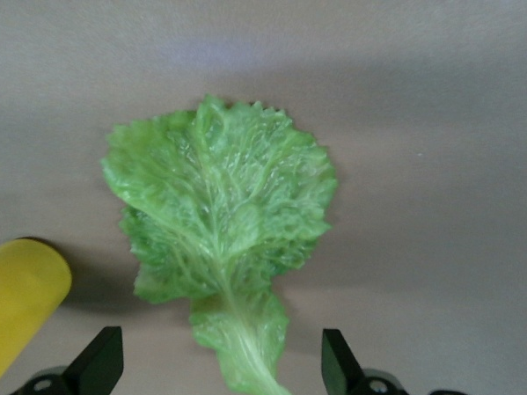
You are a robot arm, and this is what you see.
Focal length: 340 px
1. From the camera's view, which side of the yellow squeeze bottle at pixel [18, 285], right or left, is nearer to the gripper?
right
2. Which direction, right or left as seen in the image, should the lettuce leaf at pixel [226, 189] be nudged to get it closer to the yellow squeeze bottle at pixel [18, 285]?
left
